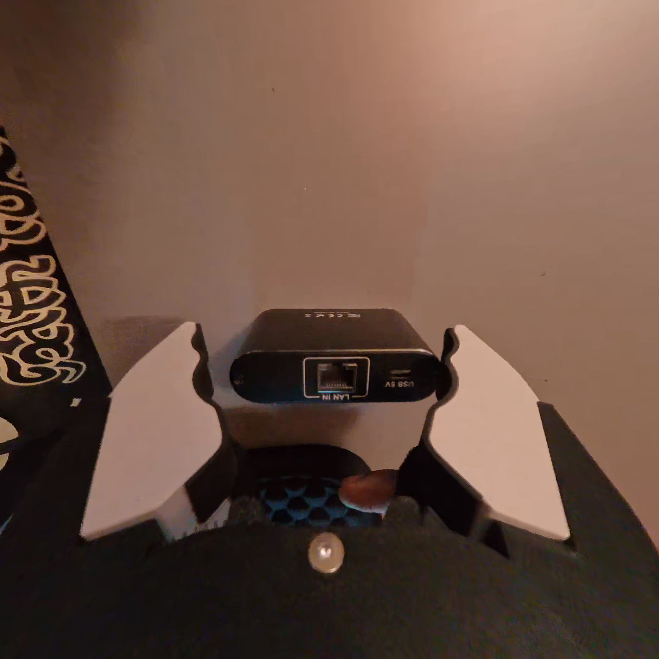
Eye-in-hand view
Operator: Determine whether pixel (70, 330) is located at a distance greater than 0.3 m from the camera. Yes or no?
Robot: No
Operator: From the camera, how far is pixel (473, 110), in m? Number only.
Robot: 0.126
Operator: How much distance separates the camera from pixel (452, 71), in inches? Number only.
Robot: 4.8
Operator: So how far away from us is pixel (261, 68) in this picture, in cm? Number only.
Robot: 11.9
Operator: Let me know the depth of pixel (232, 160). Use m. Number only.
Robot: 0.130
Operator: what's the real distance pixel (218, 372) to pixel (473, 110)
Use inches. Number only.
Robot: 6.6
